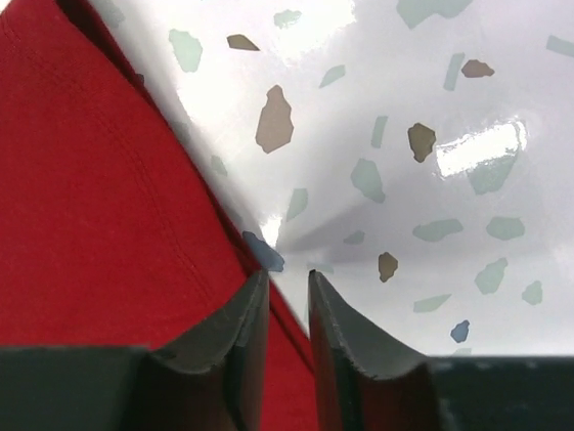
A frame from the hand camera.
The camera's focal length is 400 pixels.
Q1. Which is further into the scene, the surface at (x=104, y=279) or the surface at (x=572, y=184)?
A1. the surface at (x=104, y=279)

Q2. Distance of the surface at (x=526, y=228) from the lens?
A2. 13.4 cm

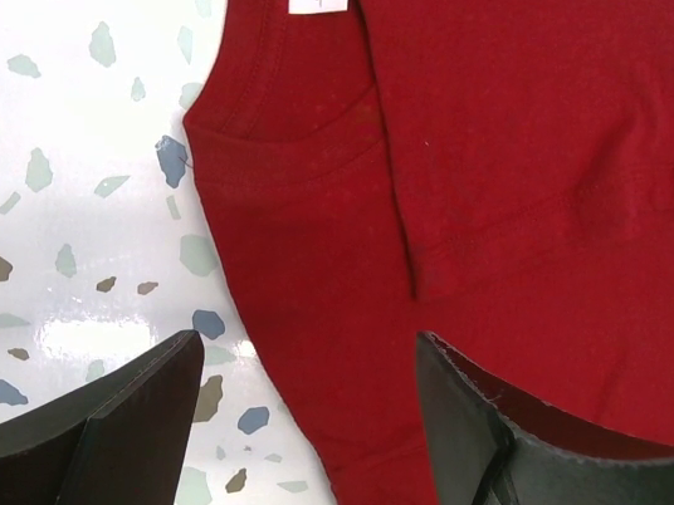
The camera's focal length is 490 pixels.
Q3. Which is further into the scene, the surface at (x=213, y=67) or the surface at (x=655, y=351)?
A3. the surface at (x=655, y=351)

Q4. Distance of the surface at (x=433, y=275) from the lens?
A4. 23.9 cm

